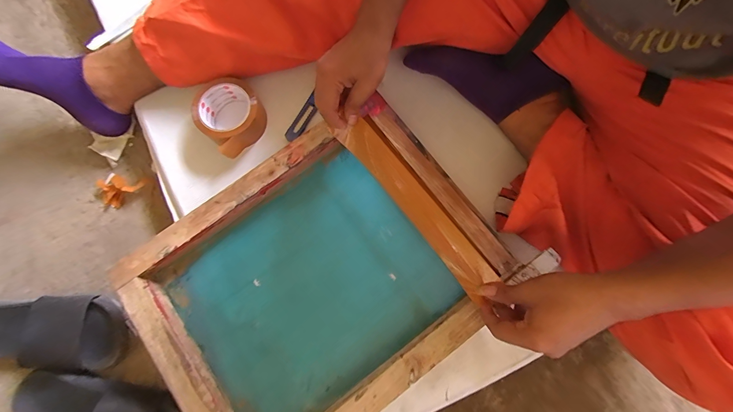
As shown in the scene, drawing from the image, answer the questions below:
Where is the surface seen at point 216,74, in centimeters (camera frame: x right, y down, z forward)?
(-23.2, -20.4, 49.2)

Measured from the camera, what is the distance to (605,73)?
39.5 centimetres

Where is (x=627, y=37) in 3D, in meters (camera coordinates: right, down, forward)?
(0.252, -0.163, 0.306)

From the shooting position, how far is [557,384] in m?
0.488

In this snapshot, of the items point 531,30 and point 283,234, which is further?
point 283,234

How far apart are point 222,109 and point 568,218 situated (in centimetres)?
54.9

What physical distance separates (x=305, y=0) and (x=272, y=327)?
0.464m

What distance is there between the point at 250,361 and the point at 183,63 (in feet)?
1.497

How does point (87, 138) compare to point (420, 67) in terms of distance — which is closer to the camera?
point (420, 67)

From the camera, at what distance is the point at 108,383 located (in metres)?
0.510

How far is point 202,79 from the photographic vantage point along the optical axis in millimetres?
507

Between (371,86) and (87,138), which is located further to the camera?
(87,138)

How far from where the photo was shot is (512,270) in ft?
1.421

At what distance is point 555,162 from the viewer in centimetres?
42.7

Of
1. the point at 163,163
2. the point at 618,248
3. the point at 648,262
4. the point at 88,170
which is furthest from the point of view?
the point at 88,170

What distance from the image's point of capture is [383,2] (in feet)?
1.212

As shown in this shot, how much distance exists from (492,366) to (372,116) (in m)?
0.404

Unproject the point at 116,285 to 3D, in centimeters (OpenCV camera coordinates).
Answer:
(-34.8, 11.0, 44.2)

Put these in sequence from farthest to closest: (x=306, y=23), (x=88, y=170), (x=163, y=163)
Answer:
(x=88, y=170) → (x=163, y=163) → (x=306, y=23)

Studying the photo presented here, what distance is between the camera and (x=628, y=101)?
15.48 inches

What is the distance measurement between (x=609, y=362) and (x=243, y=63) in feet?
2.394

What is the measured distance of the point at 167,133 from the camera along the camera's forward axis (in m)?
0.521

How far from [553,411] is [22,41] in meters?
1.183
